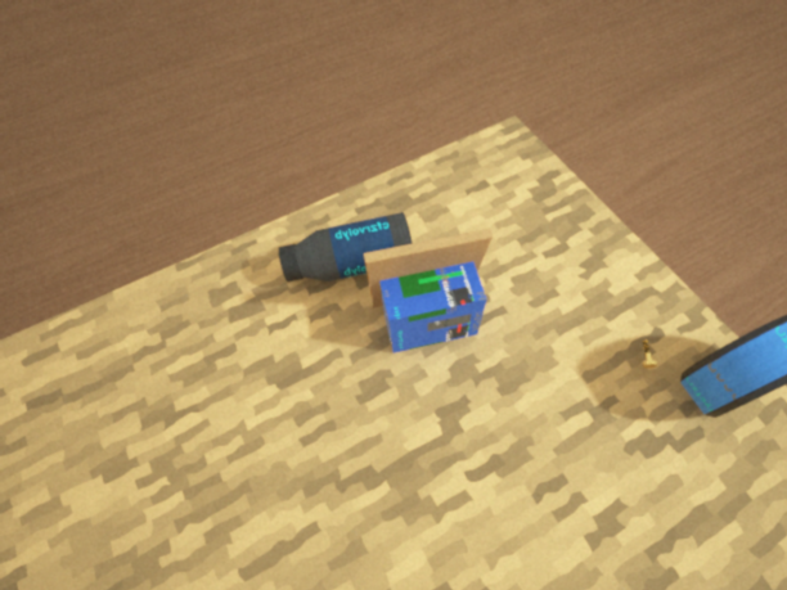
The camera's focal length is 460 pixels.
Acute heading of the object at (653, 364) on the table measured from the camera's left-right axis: 87°
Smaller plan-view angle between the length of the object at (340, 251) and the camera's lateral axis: 13°
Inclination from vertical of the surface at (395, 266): 10°
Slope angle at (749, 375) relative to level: 47°
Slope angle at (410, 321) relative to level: 89°
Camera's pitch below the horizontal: 60°
